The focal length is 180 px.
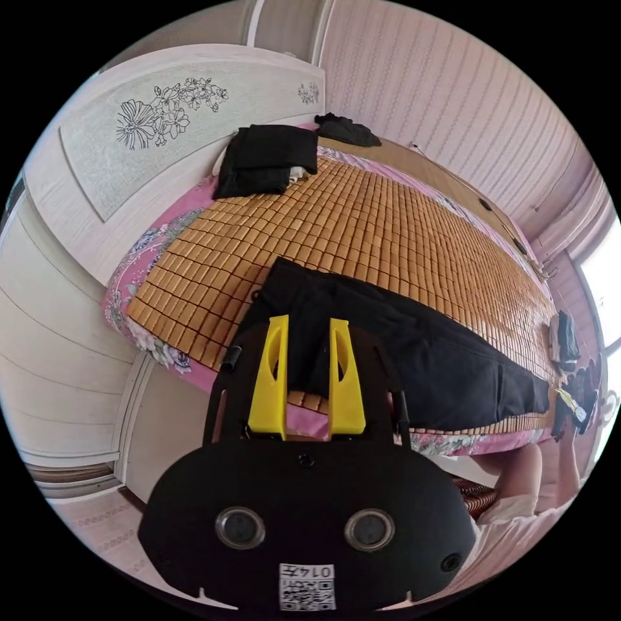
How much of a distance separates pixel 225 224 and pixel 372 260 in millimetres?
345

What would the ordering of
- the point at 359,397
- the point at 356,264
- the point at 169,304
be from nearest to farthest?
the point at 359,397 < the point at 169,304 < the point at 356,264

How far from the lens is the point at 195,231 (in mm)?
345

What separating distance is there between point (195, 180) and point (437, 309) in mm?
783

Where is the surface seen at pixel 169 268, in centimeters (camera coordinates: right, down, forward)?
(-29.2, -10.0, 30.0)

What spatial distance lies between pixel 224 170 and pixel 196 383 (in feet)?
1.799

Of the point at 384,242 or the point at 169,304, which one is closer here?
the point at 169,304

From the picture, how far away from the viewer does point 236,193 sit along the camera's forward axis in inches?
15.90

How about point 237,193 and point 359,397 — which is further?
point 237,193

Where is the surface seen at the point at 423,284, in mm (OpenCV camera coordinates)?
(254, -72, 365)

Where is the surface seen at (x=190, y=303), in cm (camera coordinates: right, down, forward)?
(-21.3, -2.4, 27.8)

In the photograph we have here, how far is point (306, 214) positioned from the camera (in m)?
0.404

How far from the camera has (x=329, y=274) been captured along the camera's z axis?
32.4cm

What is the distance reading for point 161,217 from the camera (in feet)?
1.191

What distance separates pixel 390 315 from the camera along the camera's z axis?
29.6 centimetres

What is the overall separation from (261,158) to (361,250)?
391 mm

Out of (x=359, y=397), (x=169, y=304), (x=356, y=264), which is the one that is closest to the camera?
(x=359, y=397)

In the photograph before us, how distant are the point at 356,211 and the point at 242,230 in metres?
0.303

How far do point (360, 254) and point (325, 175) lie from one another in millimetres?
383

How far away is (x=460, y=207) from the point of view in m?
0.656

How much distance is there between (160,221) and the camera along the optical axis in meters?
0.357

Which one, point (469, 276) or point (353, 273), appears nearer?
point (353, 273)

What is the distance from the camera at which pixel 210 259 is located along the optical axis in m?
0.317
